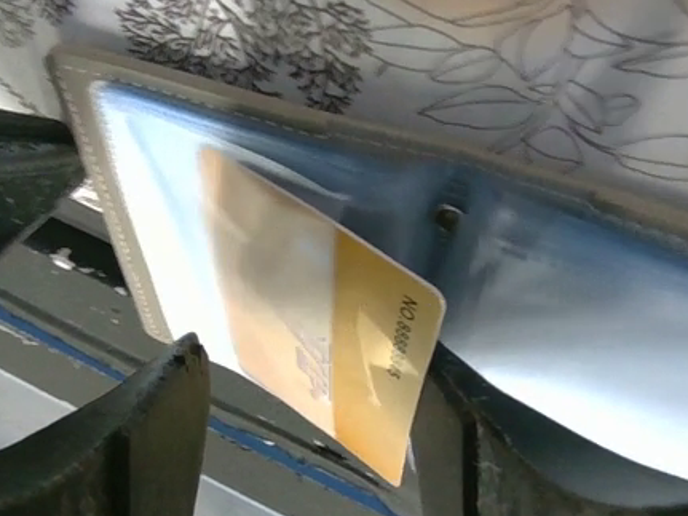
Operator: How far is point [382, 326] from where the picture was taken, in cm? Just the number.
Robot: 12.1
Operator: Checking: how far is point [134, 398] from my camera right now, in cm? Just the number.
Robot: 10.0
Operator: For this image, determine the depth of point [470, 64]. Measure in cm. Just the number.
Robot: 10.3
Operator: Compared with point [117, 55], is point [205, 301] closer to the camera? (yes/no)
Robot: no
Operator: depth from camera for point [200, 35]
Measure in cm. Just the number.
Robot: 11.8
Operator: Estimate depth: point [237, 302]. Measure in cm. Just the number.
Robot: 15.0
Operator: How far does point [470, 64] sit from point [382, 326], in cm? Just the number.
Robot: 4.6
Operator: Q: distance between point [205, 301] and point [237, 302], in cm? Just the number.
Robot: 1.2
